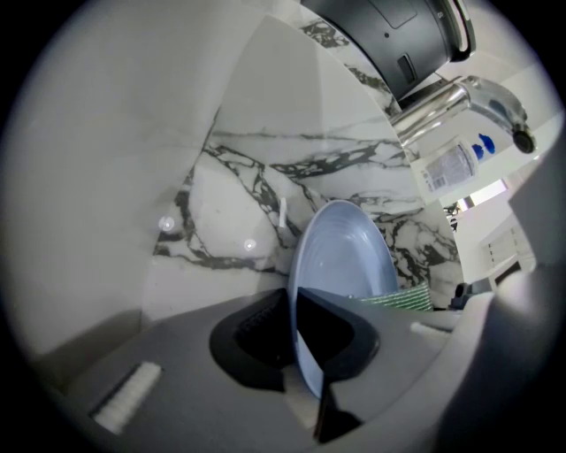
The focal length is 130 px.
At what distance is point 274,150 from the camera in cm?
13.9

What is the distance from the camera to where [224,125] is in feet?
0.354

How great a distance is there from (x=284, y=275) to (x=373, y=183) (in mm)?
179

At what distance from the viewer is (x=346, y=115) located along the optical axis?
96 mm

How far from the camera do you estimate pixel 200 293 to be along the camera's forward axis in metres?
0.074

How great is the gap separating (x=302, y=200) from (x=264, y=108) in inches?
4.45

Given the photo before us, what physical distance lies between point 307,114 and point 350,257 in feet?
0.603

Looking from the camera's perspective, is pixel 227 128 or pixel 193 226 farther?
pixel 227 128

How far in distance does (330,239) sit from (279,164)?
0.368 feet

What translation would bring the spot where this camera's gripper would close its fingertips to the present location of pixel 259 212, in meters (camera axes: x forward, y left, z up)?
(0.017, 0.033, 0.065)

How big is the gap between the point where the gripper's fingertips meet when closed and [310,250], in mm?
40

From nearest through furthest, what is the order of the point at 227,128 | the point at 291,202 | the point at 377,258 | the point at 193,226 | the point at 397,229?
1. the point at 193,226
2. the point at 227,128
3. the point at 291,202
4. the point at 377,258
5. the point at 397,229

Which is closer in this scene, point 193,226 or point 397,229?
point 193,226

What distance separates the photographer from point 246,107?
0.309ft

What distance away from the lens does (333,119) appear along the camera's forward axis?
0.332ft

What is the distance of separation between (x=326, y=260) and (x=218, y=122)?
7.42 inches

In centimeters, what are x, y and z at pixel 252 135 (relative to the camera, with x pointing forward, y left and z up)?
(12.1, 3.5, 9.3)

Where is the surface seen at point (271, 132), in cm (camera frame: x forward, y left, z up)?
(11.8, 1.4, 9.3)

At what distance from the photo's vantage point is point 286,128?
11.4 cm

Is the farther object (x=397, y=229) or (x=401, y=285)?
(x=397, y=229)

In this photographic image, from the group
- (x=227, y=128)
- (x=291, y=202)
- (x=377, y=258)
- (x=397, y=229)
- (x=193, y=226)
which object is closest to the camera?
(x=193, y=226)

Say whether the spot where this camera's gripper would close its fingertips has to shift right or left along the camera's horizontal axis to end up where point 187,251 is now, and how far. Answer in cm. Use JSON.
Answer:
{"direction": "left", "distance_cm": 7.7}

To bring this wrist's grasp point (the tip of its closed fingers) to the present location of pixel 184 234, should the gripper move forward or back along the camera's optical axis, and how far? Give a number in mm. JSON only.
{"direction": "back", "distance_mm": 28}

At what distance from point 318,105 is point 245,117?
2.68 inches

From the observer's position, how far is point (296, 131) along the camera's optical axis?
0.382ft

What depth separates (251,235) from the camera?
0.372 feet

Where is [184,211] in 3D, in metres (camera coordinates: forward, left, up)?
(0.087, 0.078, 0.010)
